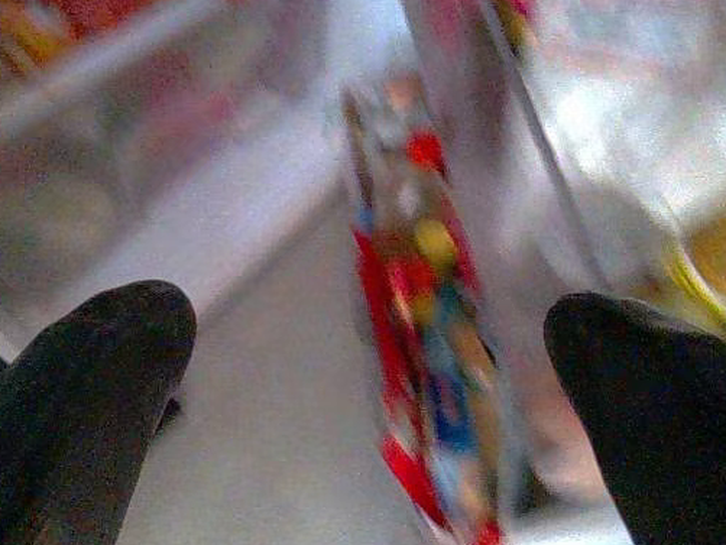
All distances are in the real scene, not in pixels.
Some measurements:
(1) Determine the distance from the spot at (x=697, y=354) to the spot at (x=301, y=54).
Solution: Roughly 0.798 meters in a straight line.
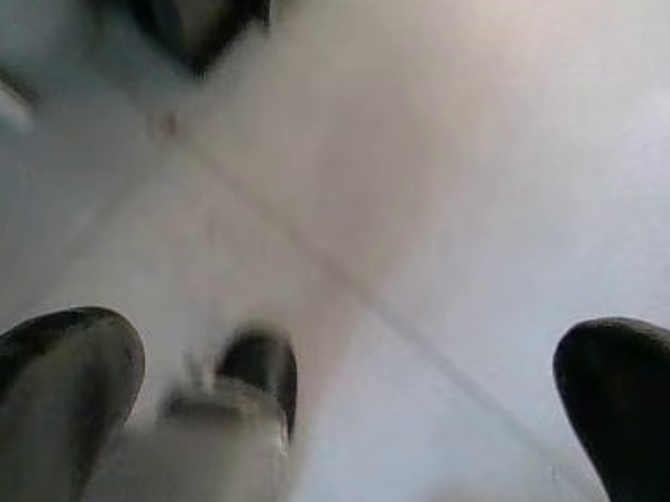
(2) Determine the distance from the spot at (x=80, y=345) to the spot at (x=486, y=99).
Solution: Roughly 0.598 meters in a straight line.
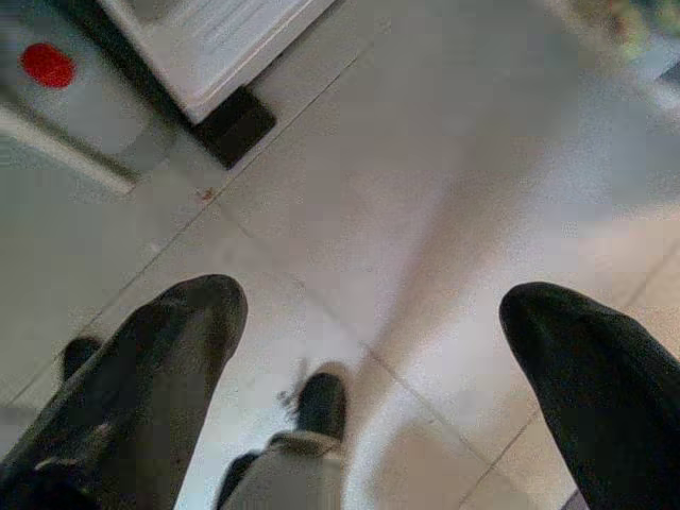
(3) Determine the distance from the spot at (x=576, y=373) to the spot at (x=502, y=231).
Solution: Roughly 0.628 meters in a straight line.
